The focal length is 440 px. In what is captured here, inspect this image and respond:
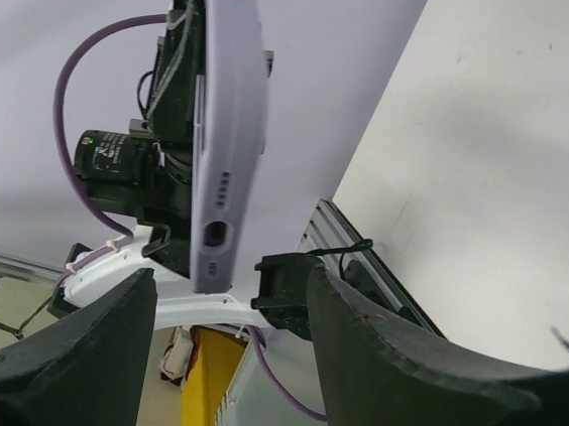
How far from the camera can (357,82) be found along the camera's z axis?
0.746 m

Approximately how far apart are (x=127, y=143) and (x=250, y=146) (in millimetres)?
271

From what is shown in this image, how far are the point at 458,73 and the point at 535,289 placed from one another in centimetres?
30.1

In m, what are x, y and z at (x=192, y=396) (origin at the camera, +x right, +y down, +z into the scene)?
(-0.638, 1.267, 2.920)

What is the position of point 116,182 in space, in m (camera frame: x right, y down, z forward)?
(-0.131, -0.024, 0.328)

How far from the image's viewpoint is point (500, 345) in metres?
0.372

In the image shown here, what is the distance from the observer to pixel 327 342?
12.1cm

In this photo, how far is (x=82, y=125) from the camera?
2.232 feet

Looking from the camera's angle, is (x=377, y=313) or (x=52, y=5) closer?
(x=377, y=313)

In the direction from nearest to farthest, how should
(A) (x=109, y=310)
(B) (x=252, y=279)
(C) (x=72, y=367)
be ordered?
1. (C) (x=72, y=367)
2. (A) (x=109, y=310)
3. (B) (x=252, y=279)

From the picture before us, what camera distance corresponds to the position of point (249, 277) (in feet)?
1.649

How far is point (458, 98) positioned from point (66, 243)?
66.5 centimetres

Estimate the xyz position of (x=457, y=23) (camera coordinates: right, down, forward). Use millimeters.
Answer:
(221, -245, 591)

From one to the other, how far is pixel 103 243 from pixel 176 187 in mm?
495

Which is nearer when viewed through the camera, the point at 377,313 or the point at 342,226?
the point at 377,313

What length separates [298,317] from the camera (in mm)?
478

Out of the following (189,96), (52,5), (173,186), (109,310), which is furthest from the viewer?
(52,5)

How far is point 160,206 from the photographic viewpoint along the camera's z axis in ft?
1.145

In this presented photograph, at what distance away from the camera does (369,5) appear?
0.698 metres

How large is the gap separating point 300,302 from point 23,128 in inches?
20.76

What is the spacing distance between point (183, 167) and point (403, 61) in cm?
49.6

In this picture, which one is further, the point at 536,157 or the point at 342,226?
the point at 342,226

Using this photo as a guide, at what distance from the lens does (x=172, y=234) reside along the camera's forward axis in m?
0.369
